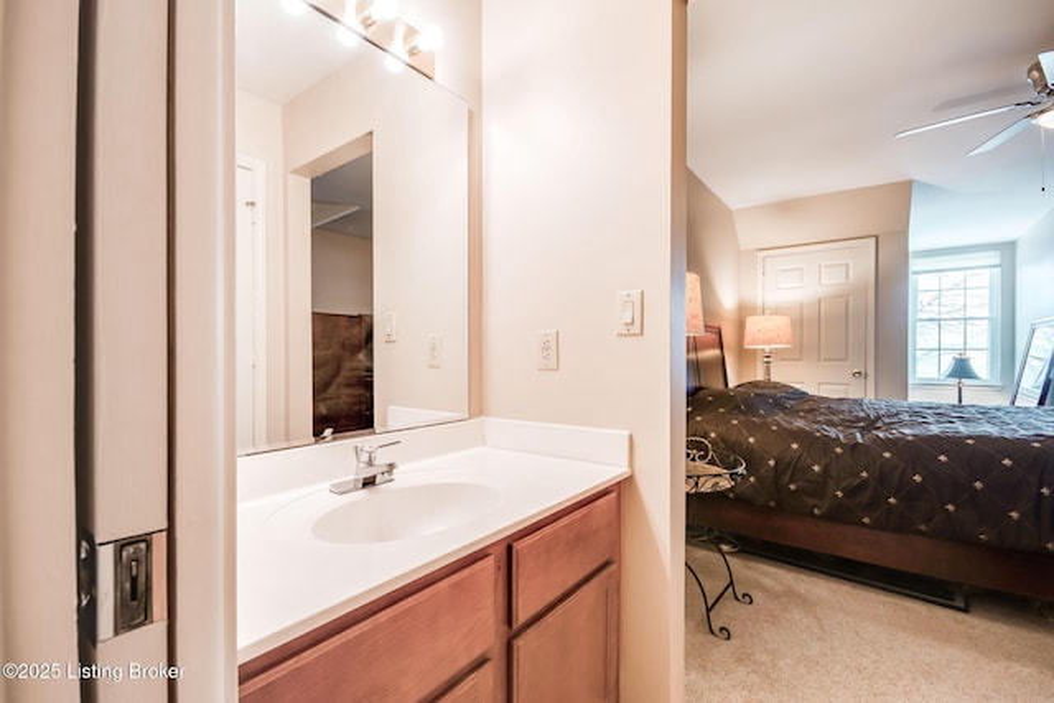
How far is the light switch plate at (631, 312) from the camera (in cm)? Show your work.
Edges: (629, 289), (629, 336)
Physical size: about 12.9 cm
Size in pixels = 336 - 289 = 47 px
Focal length: about 440 px
Distance = focal length * physical size / size in pixels = 440 * 12.9 / 47 = 120.8 cm
